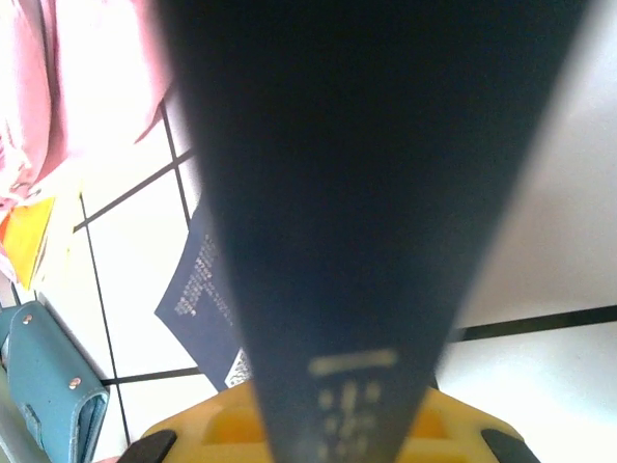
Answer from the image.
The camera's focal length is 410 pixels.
(1) Depth order question: does the point at 162,252 come after the point at 608,265 going away from the camera? Yes or no?
Solution: Yes
(2) between the point at 77,445 and the point at 500,435 which is further from camera
Answer in a sentence.
Solution: Between the point at 77,445 and the point at 500,435, the one lying at greater depth is the point at 77,445.
(3) From the camera's point of view, how much farther is the point at 179,183 than the point at 604,109, in centimeters? Answer in a sentence.
Solution: Depth-wise, the point at 179,183 exceeds the point at 604,109 by 10.1 cm.
(4) Is the point at 586,425 out past 6.9 cm from the camera? Yes or no?
Solution: Yes
